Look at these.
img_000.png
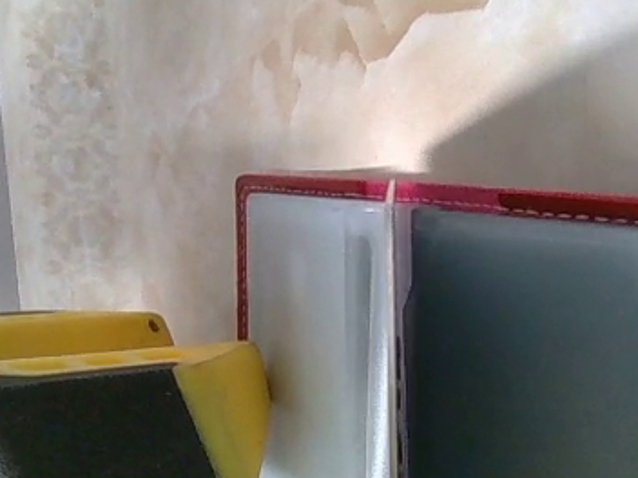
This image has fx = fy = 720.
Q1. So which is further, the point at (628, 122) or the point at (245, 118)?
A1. The point at (245, 118)

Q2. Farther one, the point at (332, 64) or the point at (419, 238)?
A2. The point at (332, 64)

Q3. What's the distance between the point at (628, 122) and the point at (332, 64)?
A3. Approximately 7.6 cm

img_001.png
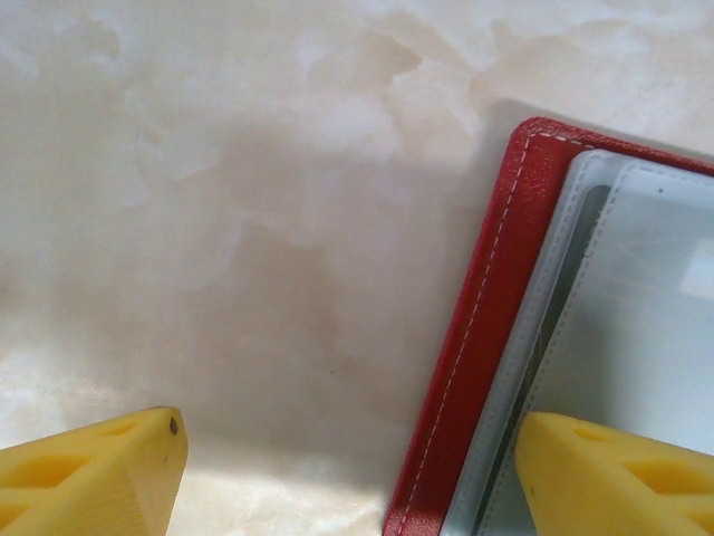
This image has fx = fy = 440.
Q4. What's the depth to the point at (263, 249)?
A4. Approximately 10.3 cm

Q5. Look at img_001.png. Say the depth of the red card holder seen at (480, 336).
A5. Approximately 9.3 cm

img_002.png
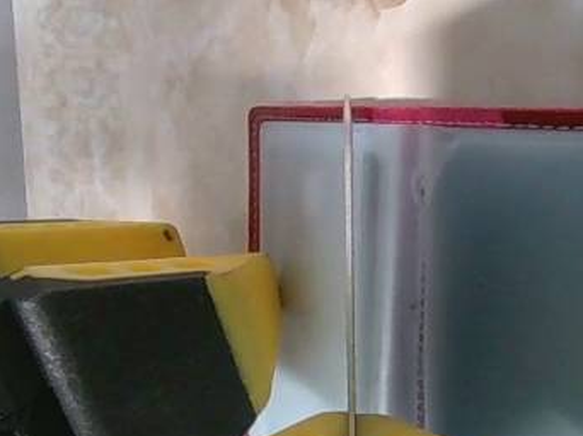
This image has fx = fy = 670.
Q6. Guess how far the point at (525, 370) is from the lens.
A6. Approximately 10.0 cm

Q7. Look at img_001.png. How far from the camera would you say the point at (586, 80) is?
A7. Approximately 9.2 cm

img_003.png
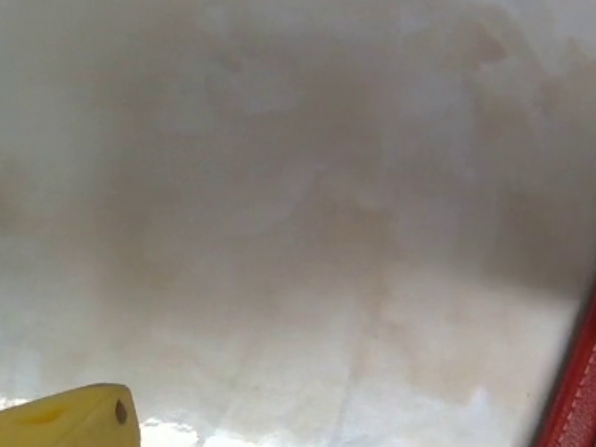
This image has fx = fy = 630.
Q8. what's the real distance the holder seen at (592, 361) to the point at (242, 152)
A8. Approximately 9.8 cm

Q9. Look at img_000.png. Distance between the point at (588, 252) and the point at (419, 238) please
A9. Approximately 3.4 cm

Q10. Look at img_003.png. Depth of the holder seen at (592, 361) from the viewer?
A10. Approximately 14.9 cm

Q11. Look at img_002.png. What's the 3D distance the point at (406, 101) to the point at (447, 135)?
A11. Approximately 2.4 cm

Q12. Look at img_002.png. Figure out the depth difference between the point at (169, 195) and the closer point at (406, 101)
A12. Approximately 13.8 cm

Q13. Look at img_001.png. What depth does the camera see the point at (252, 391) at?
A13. Approximately 10.6 cm

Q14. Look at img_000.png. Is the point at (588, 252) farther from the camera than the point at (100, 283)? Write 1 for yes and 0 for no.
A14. 0

